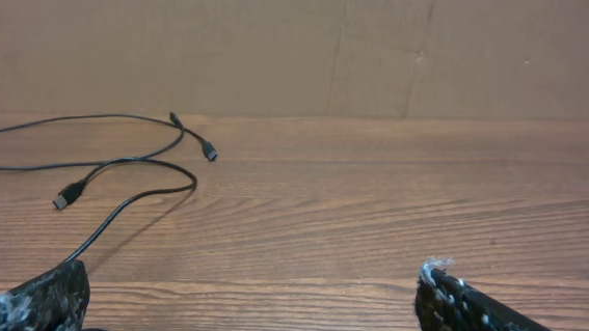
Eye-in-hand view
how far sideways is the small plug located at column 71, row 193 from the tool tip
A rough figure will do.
22 cm left to line up with the small plug located at column 71, row 193.
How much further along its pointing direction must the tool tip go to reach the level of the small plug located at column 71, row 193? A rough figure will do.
Still 27 cm.
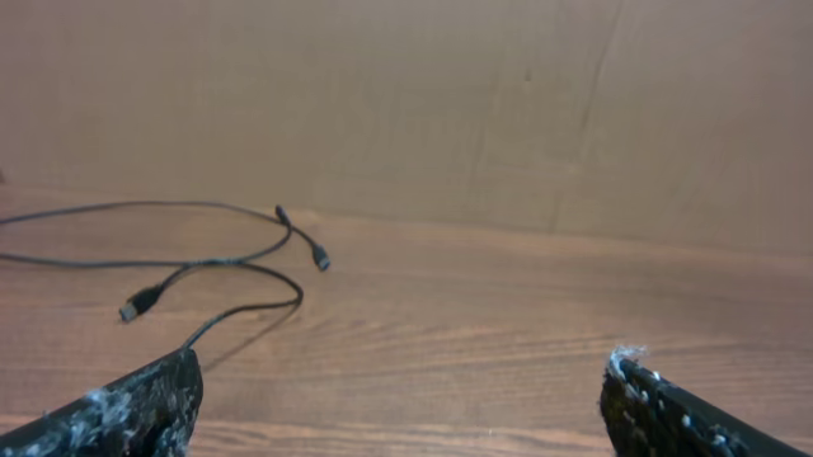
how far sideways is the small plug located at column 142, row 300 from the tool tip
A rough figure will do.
24 cm left to line up with the small plug located at column 142, row 300.
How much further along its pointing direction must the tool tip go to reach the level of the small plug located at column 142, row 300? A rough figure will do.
Still 24 cm.
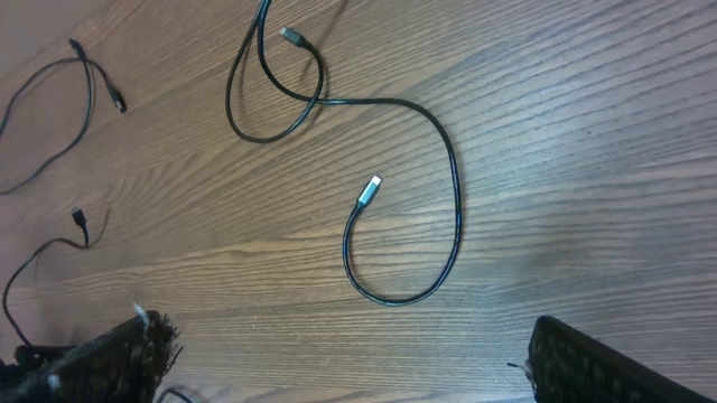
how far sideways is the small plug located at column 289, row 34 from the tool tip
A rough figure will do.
7 cm left to line up with the small plug located at column 289, row 34.
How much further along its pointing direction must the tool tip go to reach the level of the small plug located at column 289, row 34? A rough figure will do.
Still 33 cm.
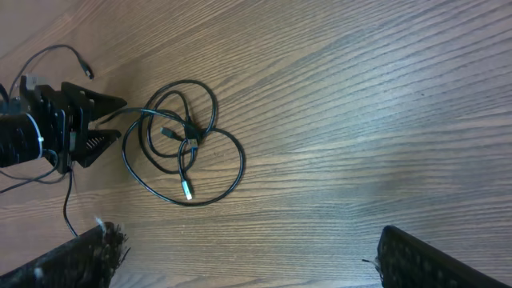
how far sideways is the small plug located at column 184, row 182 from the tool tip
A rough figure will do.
11 cm left to line up with the small plug located at column 184, row 182.
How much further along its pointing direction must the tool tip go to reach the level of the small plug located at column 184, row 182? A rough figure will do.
Still 27 cm.
